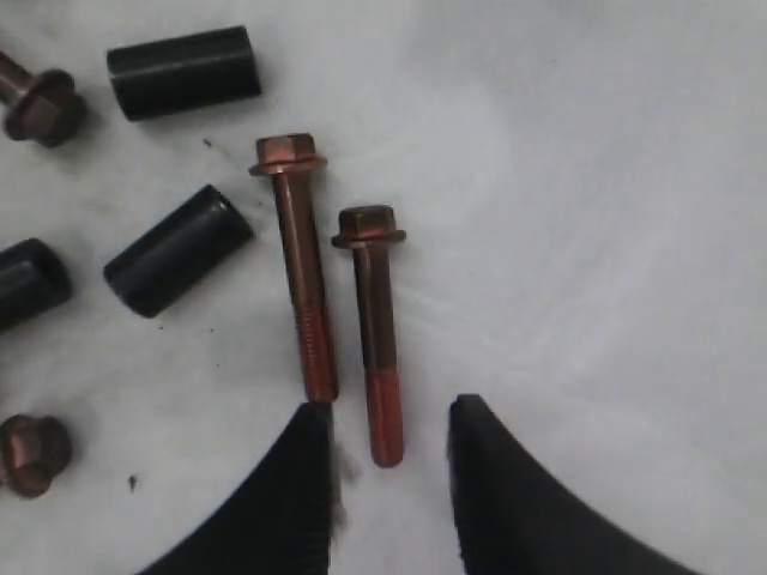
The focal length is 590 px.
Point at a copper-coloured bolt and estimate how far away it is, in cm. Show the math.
Location: (36, 443)
Endpoints: (35, 418), (35, 497)
Apparent size = 497 − 418 = 79 px
Physical size ≈ 2.0 cm
Depth = focal length × physical size / apparent size = 590 × 2.0 / 79 = 14.9 cm
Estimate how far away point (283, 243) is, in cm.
16.3
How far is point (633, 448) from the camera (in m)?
0.193
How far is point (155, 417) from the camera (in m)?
0.162
